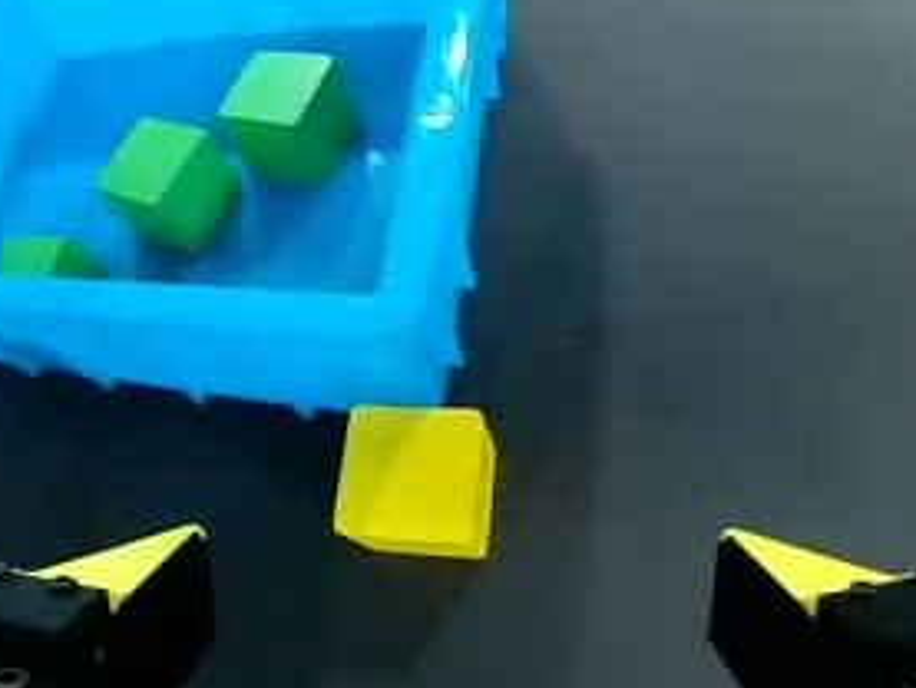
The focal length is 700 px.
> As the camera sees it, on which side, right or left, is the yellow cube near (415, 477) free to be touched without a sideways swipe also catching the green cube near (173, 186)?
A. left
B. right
B
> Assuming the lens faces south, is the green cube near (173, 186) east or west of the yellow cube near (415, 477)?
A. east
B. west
A
